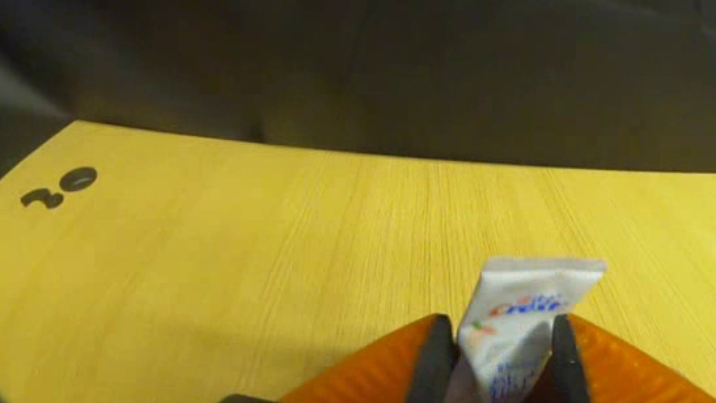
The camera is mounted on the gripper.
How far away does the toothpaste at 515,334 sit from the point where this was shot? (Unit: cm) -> 13.0 centimetres
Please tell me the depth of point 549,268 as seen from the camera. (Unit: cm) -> 12.6 centimetres
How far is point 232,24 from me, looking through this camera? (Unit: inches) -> 14.1 inches
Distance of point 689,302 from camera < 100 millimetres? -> no
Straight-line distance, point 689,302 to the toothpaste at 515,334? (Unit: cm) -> 25.1 centimetres
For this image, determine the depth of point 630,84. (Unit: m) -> 0.336 metres
